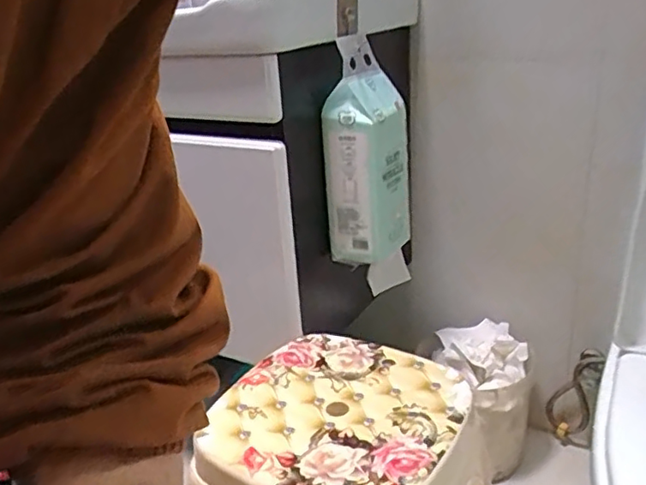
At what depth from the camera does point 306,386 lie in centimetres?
73.2

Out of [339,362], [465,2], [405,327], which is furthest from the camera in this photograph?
[405,327]

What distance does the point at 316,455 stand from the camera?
0.619 metres

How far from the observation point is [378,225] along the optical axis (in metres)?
0.876

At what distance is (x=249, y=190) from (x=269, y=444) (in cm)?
34.2

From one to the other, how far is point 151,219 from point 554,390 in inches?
42.75

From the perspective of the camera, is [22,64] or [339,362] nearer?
[22,64]

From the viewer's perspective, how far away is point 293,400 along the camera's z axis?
2.322ft

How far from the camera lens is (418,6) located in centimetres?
109.0

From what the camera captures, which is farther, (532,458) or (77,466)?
(532,458)

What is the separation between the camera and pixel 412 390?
0.703m

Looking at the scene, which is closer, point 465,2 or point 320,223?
point 320,223

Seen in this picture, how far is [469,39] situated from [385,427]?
70.9 centimetres

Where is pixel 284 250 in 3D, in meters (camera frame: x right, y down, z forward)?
(-0.053, 0.011, 0.839)

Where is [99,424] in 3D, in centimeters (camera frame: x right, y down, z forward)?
(-10.3, 8.4, 27.9)

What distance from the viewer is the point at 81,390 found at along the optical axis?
0.902 feet

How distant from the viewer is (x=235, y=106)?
31.76 inches

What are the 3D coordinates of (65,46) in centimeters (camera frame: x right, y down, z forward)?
(-9.0, -6.9, 21.2)

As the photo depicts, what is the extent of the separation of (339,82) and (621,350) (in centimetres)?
52.7

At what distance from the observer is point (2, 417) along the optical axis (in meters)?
0.282

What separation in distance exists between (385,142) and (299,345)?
31.2cm

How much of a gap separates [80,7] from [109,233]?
107mm

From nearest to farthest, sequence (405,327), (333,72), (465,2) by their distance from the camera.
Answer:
(333,72) < (465,2) < (405,327)
